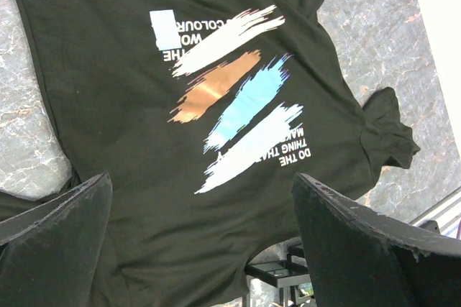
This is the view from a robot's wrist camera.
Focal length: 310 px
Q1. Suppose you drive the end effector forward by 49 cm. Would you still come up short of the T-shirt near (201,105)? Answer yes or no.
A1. No

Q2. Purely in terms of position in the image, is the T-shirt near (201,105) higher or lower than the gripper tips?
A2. Higher

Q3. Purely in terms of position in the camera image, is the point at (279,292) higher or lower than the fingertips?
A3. Lower

